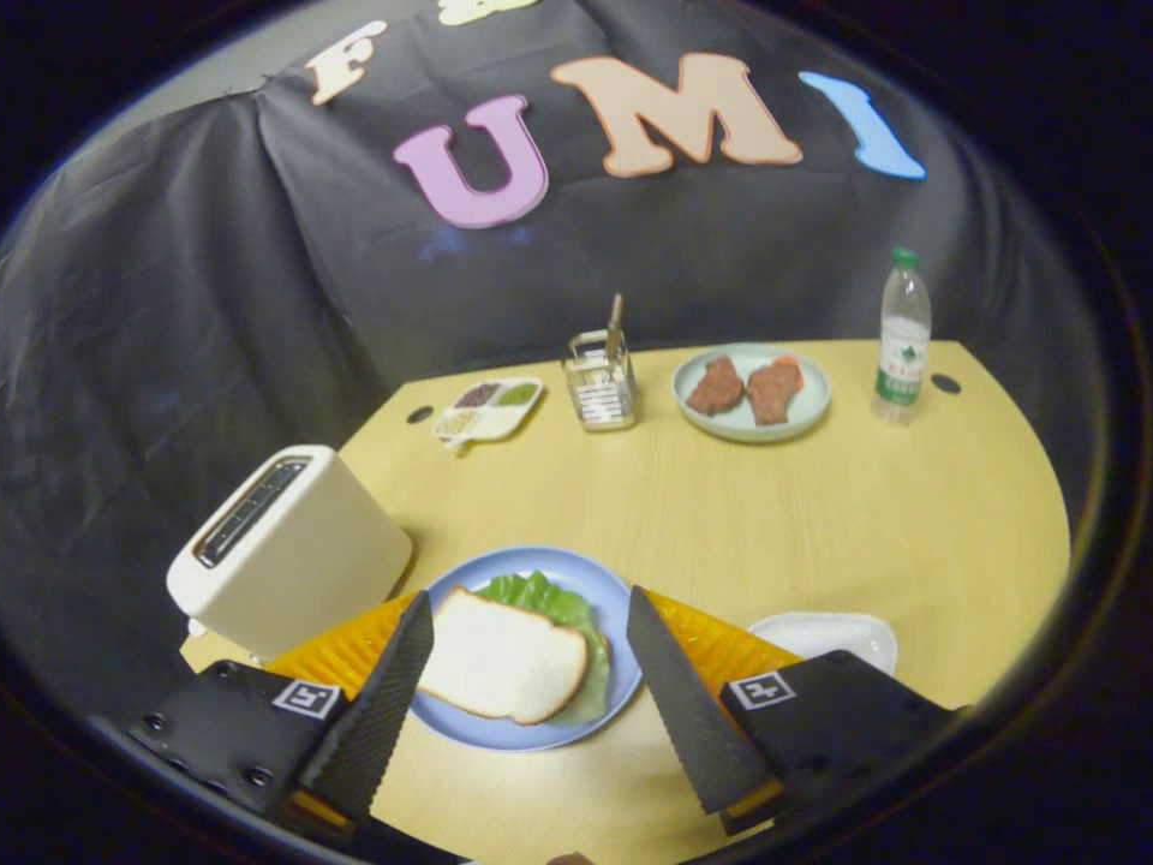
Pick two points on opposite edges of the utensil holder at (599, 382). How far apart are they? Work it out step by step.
Physical span ~ 7.9 cm
Edges: (568, 386), (632, 375)
Span in the image = sqrt((632 - 568)**2 + (386 - 375)**2) = 65 px
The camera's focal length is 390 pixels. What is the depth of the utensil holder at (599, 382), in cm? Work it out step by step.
Depth = focal length * physical span / span in the image = 390 * 7.9 / 65 = 47.4 cm
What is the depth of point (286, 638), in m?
0.24
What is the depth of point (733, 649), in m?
0.09
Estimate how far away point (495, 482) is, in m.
0.48
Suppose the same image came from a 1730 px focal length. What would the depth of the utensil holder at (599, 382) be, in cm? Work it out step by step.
Depth = focal length * physical span / span in the image = 1730 * 7.9 / 65 = 210.3 cm
